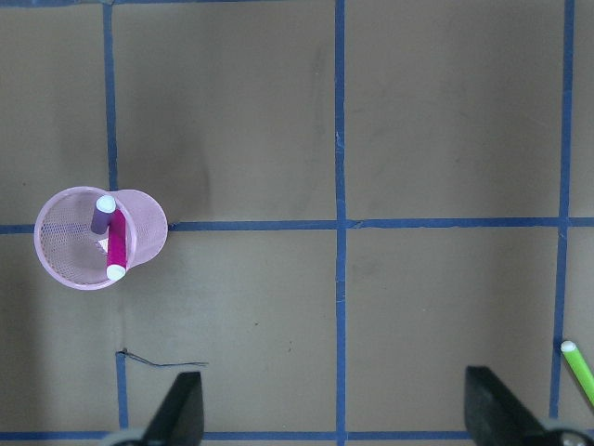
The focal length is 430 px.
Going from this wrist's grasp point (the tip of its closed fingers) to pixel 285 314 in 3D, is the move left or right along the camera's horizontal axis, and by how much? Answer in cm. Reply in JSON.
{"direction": "left", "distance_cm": 2.7}

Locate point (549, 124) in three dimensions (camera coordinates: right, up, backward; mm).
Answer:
(264, 103, -452)

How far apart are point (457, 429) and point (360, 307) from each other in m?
0.178

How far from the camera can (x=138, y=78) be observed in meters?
0.456

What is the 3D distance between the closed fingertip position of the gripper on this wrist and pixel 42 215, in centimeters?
32.1

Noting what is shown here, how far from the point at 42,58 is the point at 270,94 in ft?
0.806

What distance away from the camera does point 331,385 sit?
0.482 m

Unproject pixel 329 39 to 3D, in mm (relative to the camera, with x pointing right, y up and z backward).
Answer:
(31, 191, -449)

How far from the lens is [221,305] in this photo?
0.476 m

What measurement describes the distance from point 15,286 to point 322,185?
35.9 cm

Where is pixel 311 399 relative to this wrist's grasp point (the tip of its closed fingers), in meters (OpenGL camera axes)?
(0.002, -0.139, -0.324)

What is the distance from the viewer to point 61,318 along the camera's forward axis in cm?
48.1

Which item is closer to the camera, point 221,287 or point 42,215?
point 42,215

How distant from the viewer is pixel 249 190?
46.4cm

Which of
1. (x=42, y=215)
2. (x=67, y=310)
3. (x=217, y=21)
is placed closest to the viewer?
(x=42, y=215)

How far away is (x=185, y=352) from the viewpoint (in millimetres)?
482

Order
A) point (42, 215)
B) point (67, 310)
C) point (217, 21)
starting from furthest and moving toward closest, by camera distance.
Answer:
point (67, 310), point (217, 21), point (42, 215)

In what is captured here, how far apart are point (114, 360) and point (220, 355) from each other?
0.120 m

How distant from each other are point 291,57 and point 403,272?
0.258 meters

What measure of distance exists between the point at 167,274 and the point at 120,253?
113mm

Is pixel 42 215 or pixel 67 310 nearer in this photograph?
pixel 42 215

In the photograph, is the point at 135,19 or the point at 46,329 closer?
the point at 135,19

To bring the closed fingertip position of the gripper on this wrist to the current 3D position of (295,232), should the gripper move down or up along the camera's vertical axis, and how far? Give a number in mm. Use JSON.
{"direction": "up", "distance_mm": 47}

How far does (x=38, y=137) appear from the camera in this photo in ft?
1.521

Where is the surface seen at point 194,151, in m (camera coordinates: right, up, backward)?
(-0.112, 0.076, -0.462)

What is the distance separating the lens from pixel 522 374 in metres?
0.476

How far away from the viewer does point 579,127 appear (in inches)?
17.78
